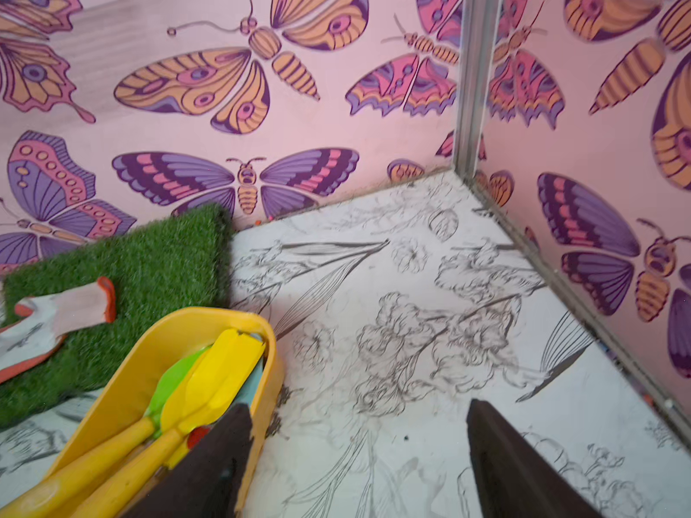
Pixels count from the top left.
1. If I want the fingers aimed exactly at the yellow shovel @ (175, 430), how do I shift them without going forward in millimeters? Answer in JSON. Use signs: + is right and down.
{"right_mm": -171, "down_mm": 166}
2. Side offset from my fingertips to the shallow yellow plastic storage box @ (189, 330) in millimeters? Answer in JSON. Use signs: + is right.
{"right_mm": -202}
3. Report the depth value at the shallow yellow plastic storage box. Give it in millimeters. Answer in JSON.
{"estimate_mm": 342}
4. By how much should the gripper move forward to bring its tips level with the yellow shovel @ (175, 430) in millimeters? Answer in JSON.
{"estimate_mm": 107}
